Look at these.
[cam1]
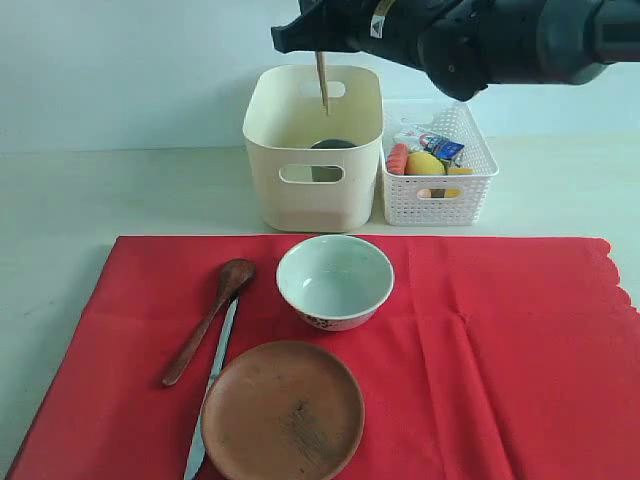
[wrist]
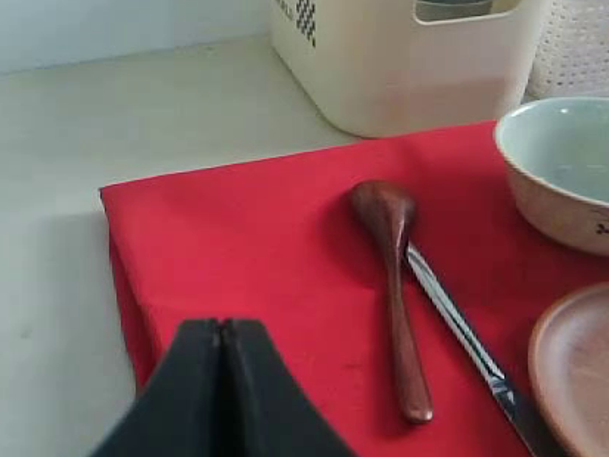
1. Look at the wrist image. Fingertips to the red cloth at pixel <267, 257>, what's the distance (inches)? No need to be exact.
roughly 12in
